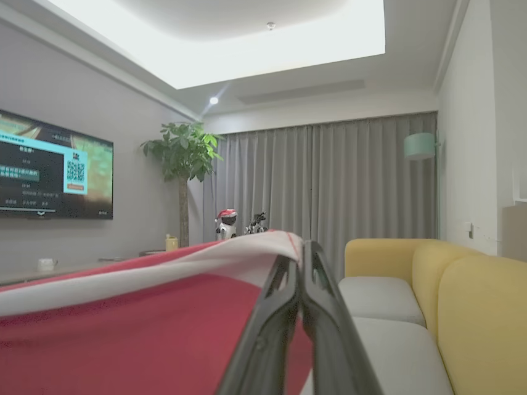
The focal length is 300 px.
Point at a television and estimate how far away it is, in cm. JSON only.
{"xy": [19, 167], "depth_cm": 204.0}
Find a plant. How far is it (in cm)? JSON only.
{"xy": [183, 148], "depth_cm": 329.8}
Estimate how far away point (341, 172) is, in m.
3.717
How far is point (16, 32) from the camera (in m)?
2.088
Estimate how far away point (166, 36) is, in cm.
258.1
